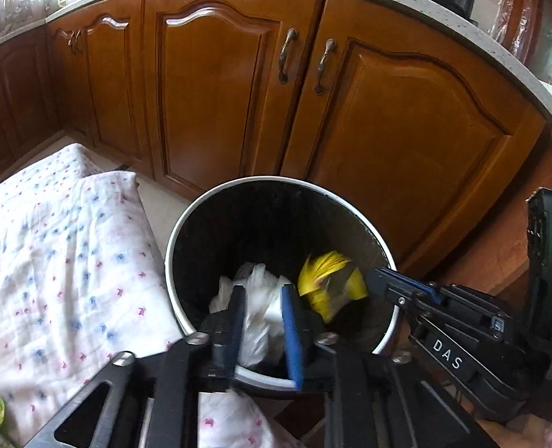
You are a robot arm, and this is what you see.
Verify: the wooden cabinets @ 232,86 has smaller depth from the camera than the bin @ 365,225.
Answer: no
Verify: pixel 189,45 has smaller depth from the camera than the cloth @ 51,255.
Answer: no
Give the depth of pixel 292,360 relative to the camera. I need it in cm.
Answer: 7.5 cm
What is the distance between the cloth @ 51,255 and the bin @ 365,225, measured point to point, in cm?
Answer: 32.3 cm
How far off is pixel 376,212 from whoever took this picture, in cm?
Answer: 52.2 cm
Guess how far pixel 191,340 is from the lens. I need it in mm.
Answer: 74 mm
